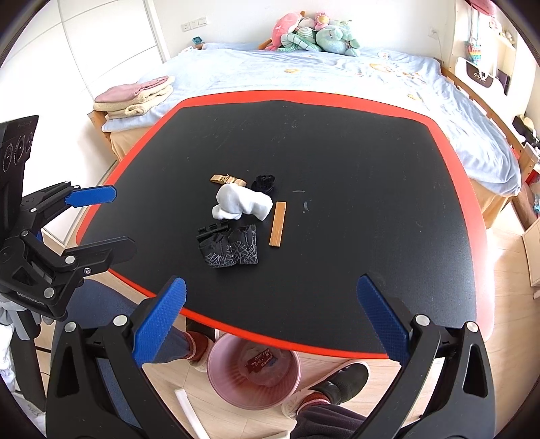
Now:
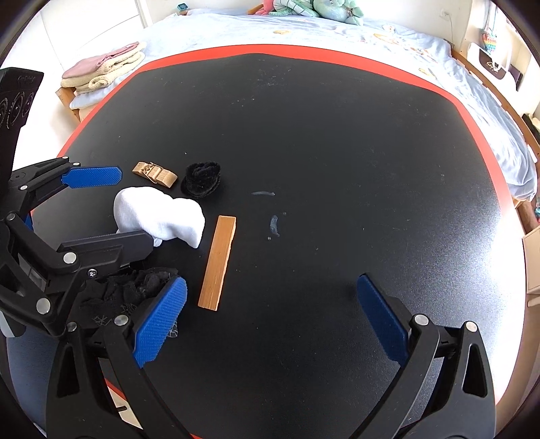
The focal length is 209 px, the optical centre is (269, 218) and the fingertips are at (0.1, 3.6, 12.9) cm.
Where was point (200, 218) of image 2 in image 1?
[270, 202]
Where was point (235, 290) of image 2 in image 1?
[288, 237]
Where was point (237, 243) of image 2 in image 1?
[287, 214]
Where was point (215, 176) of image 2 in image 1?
[273, 182]
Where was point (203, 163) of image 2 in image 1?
[265, 175]
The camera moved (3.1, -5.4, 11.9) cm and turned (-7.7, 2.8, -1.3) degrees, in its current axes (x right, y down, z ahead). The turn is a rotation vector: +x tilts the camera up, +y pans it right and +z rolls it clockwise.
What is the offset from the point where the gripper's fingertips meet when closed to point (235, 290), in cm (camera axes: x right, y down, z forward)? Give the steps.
Match in image 1: (288, 237)
Lens distortion: small
Corrected for the turn = (288, 237) rotated by (7.7, -2.8, 1.3) degrees = (278, 209)
Parallax in y = 209 − 290 = -81 px
Pixels from centre = 209 − 218 = -9 px
Depth = (focal length × move down − pixels from centre × move ahead) / parallax = (209 × (-5.4) − (-9) × 11.9) / (-81) = (-1128.6 − (-107.1)) / (-81) = -1021.5 / (-81) = 12.6 cm
Right of the camera ≈ -2.1 cm
Down from the camera ≈ 4.6 cm
From the fingertips = (right, down, depth) − fingertips = (-2.1, 4.6, 12.6) − (0.1, 3.6, 12.9) = (-2.2, 1.0, -0.3) cm
Is that point where the fingertips would close? maybe
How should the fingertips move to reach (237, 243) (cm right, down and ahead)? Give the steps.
Match in image 1: (287, 214)
Lens distortion: small
Corrected for the turn = (287, 214) rotated by (7.7, -2.8, 1.3) degrees = (277, 186)
Parallax in y = 186 − 243 = -57 px
Pixels from centre = 186 − 218 = -32 px
Depth = (focal length × move down − pixels from centre × move ahead) / parallax = (209 × (-5.4) − (-32) × 11.9) / (-57) = (-1128.6 − (-380.8)) / (-57) = -747.8 / (-57) = 13.1 cm
Right of the camera = (x − centre x) × depth / focal length = (237 − 269) × 13.1 / 209 = -2.0 cm
Down from the camera = (y − centre y) × depth / focal length = (243 − 218) × 13.1 / 209 = 1.6 cm
From the fingertips = (right, down, depth) − fingertips = (-2.0, 1.6, 13.1) − (0.1, 3.6, 12.9) = (-2.1, -2.0, 0.2) cm
Is that point where the fingertips would close? no
